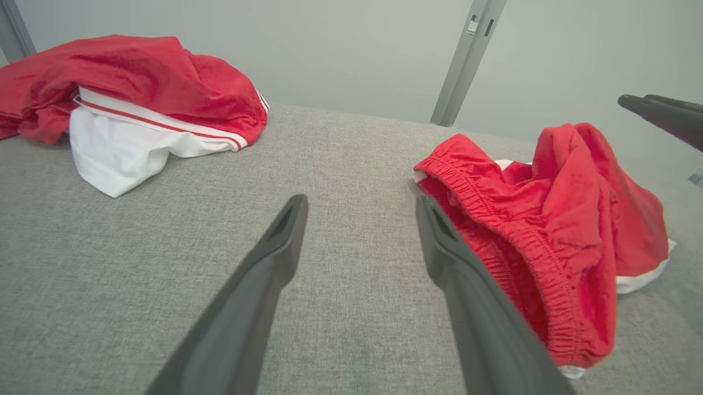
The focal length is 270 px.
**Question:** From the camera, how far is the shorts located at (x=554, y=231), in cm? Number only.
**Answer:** 15.9

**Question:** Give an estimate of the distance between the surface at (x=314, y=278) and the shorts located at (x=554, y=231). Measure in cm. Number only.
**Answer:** 15.0

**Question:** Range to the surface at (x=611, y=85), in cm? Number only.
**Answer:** 68.1

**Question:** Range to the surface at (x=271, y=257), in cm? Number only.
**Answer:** 7.6

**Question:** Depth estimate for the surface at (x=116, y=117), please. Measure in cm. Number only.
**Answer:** 24.3

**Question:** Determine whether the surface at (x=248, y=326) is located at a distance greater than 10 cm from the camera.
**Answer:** no

